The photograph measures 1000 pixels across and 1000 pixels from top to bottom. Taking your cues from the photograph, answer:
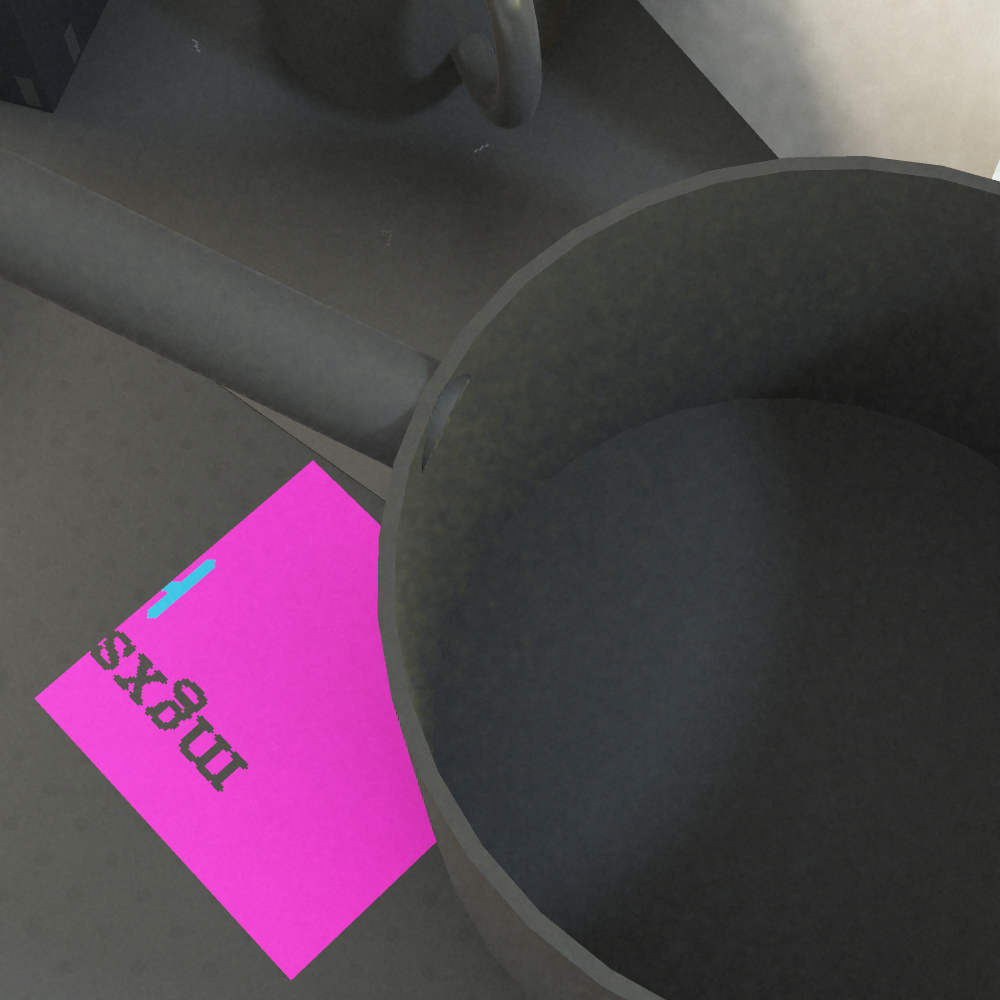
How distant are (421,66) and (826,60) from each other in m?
0.10

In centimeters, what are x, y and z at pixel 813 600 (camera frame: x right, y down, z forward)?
(7.0, 2.3, 41.2)

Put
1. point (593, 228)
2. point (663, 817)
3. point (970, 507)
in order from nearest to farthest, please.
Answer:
point (593, 228)
point (663, 817)
point (970, 507)

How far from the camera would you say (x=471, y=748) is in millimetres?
400

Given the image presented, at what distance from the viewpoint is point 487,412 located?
36.6 centimetres

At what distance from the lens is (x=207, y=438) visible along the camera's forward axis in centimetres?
43.6

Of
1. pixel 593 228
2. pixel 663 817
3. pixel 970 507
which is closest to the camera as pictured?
pixel 593 228

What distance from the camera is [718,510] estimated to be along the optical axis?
16.60 inches

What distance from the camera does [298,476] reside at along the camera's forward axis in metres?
0.43

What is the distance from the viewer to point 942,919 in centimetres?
38.3

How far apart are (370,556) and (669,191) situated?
0.394 feet

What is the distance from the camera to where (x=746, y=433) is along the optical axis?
42.9cm

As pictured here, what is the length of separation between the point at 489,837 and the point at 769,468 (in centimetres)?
10.8

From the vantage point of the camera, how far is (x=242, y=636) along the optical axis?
416mm

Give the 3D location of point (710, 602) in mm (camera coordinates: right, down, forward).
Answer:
(47, 23, 413)

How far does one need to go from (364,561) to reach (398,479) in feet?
0.33

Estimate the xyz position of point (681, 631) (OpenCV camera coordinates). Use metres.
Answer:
(0.040, 0.029, 0.410)

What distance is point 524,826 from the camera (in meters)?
0.39

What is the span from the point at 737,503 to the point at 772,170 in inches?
3.76

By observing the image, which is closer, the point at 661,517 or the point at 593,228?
the point at 593,228

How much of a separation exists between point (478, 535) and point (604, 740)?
5.2 cm

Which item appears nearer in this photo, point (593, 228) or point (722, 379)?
point (593, 228)
